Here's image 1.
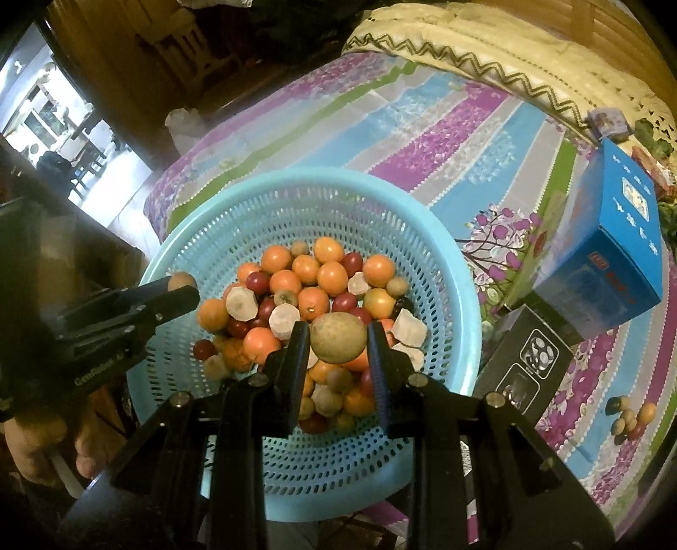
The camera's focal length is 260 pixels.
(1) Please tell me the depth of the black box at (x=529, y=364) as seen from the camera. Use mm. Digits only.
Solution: 150
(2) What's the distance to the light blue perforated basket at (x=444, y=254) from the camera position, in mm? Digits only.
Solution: 203
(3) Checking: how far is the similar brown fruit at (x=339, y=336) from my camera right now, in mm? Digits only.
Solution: 110
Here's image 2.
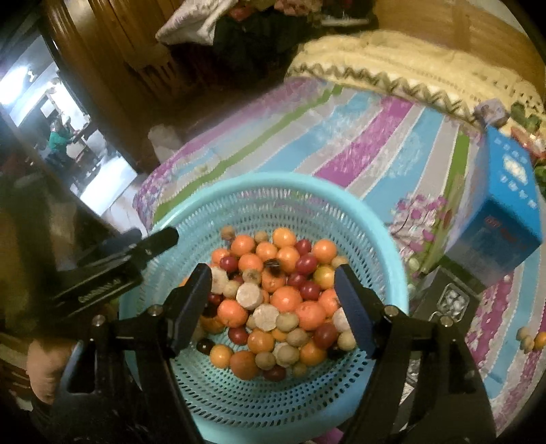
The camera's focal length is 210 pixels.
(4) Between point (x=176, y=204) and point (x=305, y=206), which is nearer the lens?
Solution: point (x=305, y=206)
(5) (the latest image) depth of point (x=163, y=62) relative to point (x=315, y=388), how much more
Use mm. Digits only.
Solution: 759
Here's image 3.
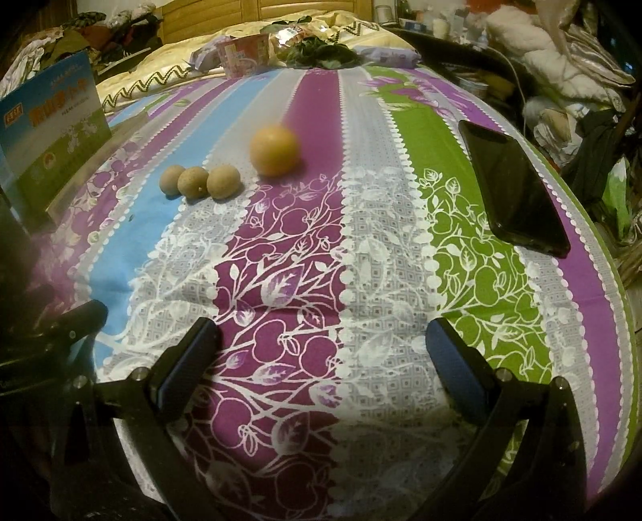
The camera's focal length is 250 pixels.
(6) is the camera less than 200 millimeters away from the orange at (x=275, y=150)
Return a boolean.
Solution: True
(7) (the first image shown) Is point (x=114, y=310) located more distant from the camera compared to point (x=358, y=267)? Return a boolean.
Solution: False
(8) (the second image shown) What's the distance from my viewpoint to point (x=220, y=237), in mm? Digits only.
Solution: 356
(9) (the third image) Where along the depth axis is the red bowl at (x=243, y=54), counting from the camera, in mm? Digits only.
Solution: 382
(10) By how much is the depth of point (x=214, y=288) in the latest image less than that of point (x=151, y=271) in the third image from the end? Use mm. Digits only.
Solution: 140
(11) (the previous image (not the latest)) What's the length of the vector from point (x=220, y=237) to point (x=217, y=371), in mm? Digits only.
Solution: 222
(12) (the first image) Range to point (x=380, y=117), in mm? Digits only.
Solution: 446
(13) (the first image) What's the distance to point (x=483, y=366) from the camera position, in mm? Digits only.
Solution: 161
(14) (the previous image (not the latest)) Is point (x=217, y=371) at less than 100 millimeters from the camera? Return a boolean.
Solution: False
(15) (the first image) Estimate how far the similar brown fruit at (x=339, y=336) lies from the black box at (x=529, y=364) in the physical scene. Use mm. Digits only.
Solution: 162
